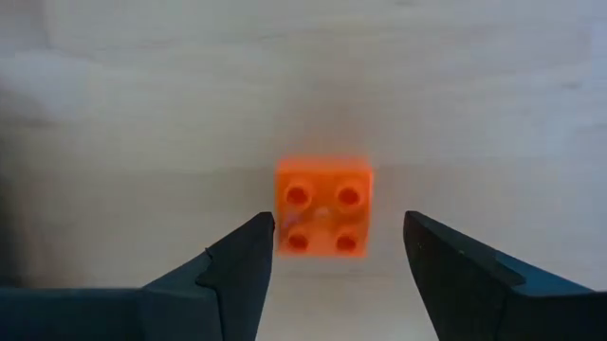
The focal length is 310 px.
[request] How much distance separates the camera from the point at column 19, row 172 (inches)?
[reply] 5.0 in
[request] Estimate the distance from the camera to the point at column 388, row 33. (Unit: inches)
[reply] 4.2 in
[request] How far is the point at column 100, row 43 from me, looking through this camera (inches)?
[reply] 4.4 in
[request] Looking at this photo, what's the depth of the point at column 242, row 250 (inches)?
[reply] 3.0 in
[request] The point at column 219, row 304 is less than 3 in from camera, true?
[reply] Yes
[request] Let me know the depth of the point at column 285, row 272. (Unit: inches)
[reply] 5.4 in
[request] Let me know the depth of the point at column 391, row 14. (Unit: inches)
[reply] 4.2 in
